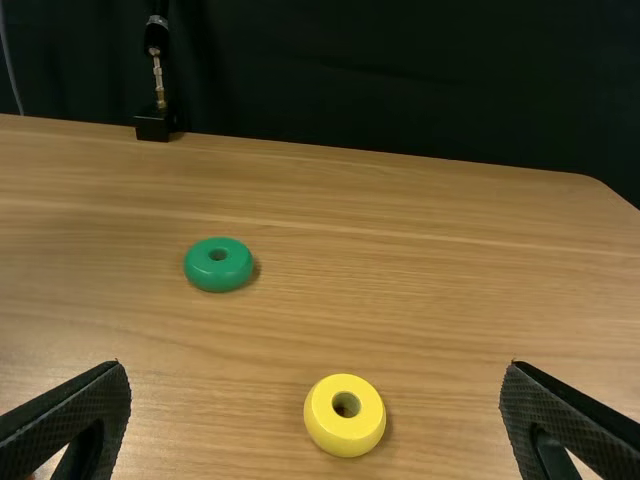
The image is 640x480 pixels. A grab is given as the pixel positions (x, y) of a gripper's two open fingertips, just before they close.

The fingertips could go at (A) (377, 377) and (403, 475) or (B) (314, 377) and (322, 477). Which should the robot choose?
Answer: B

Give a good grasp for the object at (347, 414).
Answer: [[288, 403], [399, 441]]

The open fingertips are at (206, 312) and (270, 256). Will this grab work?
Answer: No

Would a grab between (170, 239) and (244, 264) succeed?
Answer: No

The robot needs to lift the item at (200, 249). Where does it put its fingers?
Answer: [[172, 273], [265, 267]]

